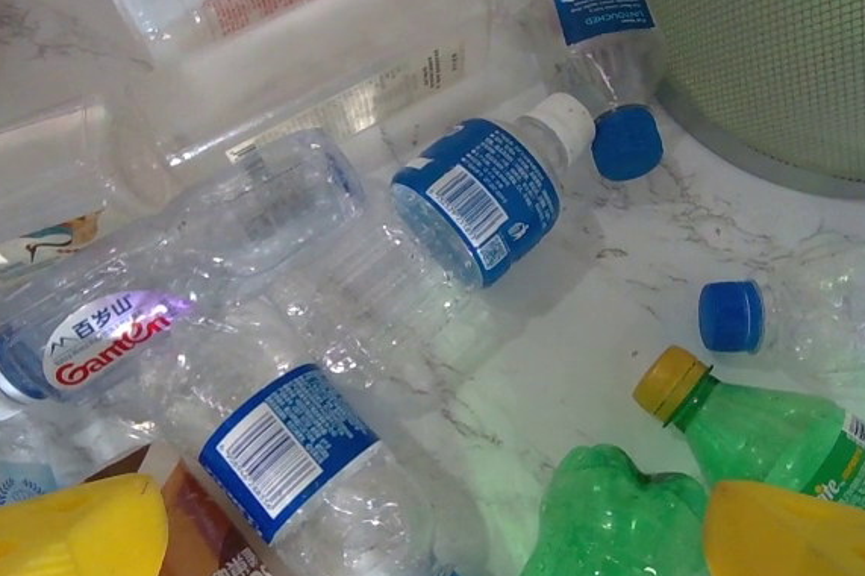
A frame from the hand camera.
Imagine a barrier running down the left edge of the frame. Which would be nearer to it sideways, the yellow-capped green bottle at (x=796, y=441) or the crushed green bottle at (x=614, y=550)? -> the crushed green bottle
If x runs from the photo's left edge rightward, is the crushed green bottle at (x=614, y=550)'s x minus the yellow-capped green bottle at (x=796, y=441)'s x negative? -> yes
